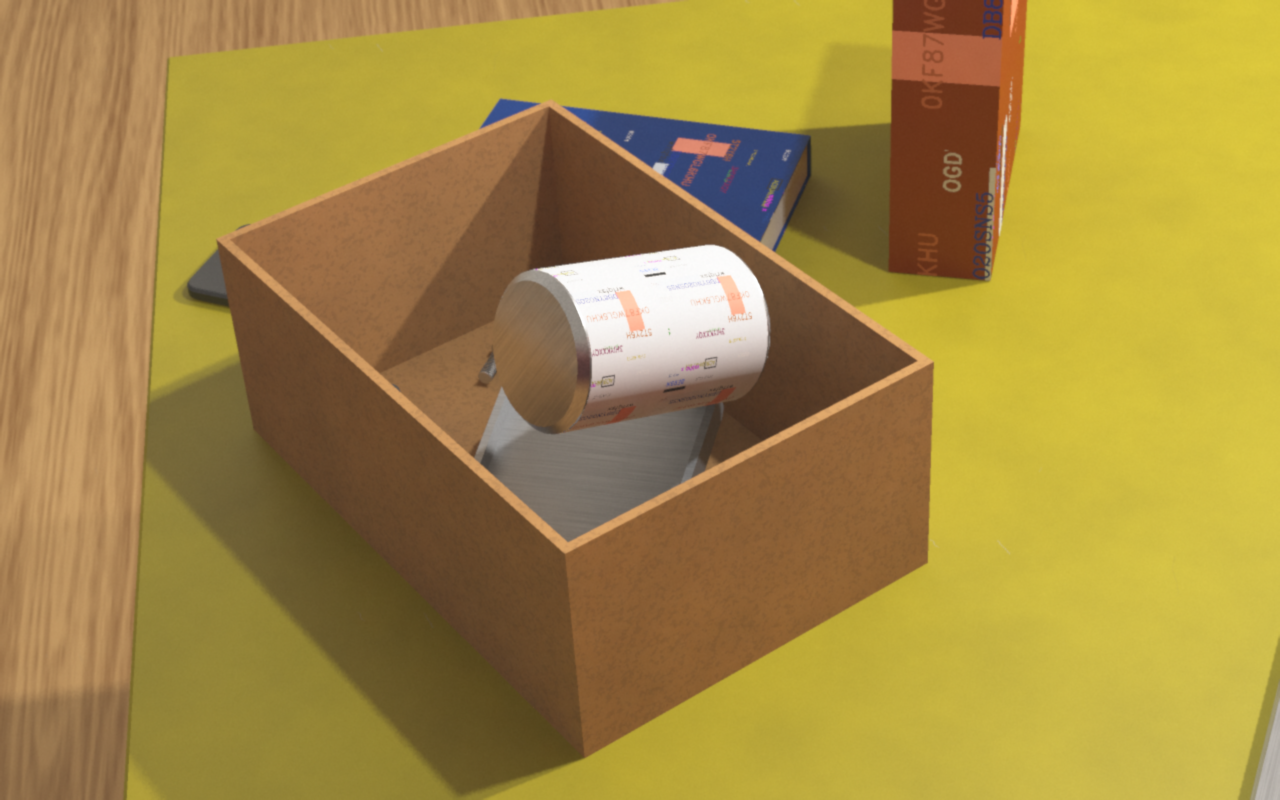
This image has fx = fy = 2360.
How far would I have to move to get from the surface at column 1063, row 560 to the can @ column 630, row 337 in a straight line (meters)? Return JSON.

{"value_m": 0.24}

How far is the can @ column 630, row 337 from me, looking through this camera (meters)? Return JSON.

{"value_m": 1.04}

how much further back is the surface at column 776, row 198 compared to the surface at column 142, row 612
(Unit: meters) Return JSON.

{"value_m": 0.20}

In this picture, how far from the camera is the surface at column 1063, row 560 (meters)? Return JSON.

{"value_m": 1.12}

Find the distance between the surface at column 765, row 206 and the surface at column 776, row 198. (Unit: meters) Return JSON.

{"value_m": 0.01}

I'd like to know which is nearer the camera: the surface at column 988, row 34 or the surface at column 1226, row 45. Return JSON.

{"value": "surface at column 988, row 34"}

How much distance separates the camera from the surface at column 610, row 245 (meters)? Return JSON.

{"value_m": 1.24}

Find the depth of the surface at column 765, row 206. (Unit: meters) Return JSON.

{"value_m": 1.32}

